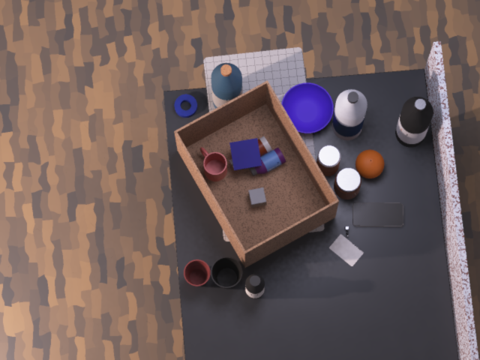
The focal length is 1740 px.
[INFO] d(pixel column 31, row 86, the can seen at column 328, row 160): 1.44 meters
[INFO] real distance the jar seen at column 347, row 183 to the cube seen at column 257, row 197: 0.26 meters
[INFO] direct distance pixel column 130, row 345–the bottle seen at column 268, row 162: 1.06 meters
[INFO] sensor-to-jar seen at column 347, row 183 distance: 4.94 meters
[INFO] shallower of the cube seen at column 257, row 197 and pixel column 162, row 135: The cube seen at column 257, row 197
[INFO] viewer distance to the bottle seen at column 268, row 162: 5.01 meters
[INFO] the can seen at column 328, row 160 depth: 4.94 meters
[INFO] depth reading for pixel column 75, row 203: 5.87 meters
